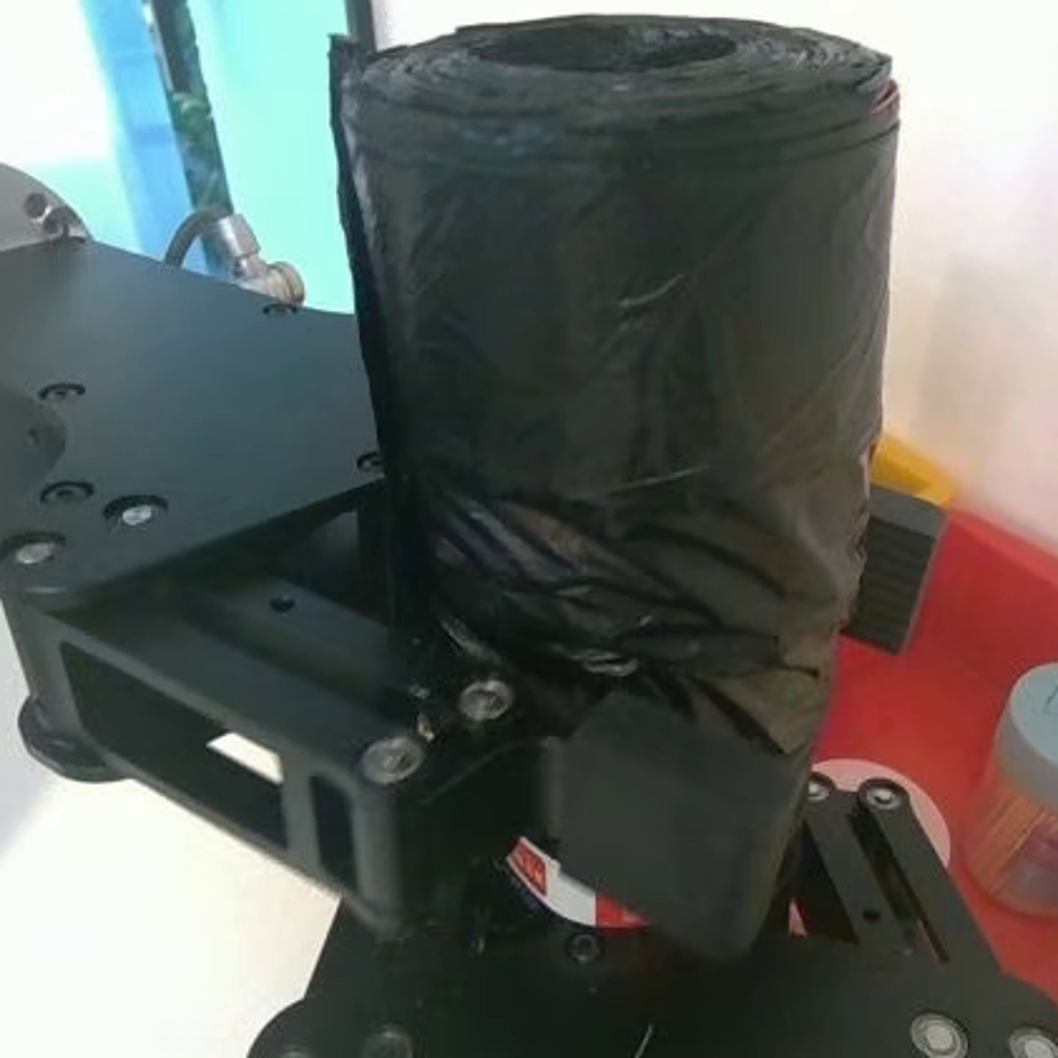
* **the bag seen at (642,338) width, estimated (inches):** 1.8
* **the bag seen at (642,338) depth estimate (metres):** 0.076
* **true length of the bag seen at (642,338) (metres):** 0.065
